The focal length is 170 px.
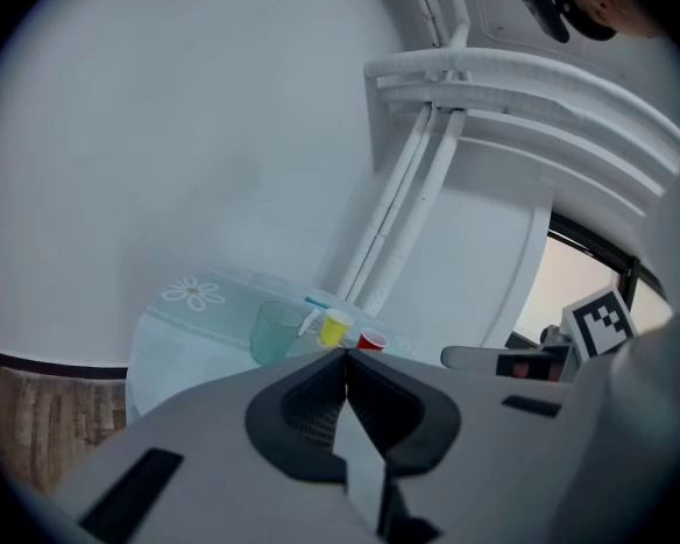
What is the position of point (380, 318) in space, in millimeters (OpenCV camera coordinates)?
(236, 275, 1006)

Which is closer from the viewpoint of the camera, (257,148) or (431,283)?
(257,148)

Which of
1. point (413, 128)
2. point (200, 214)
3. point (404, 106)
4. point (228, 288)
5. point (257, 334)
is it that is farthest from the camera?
point (404, 106)

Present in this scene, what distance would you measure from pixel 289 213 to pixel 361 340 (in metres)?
0.679

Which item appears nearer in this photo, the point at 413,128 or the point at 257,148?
the point at 257,148

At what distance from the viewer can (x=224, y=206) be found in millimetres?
588

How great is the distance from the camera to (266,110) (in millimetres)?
510

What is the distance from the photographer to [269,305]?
29.3 centimetres

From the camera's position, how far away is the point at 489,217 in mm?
737

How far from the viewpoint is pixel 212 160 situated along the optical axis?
479 millimetres

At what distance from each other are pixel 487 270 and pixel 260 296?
1.004 meters

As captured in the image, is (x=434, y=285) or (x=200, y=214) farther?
(x=434, y=285)

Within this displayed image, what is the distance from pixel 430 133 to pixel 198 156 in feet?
3.579

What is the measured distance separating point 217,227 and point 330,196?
0.610 metres

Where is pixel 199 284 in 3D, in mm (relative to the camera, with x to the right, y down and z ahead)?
(-368, 37, 390)

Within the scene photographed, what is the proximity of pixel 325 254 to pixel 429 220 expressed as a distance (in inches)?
25.98

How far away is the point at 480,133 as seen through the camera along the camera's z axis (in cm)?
74.1

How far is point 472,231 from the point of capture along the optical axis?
0.786 metres

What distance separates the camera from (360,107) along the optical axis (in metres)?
0.795

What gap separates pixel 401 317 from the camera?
943 mm

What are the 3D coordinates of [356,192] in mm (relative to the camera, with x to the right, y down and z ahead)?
(111, -522, 1088)

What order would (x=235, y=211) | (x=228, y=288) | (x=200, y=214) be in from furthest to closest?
(x=235, y=211)
(x=200, y=214)
(x=228, y=288)

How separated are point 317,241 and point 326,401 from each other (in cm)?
97.8
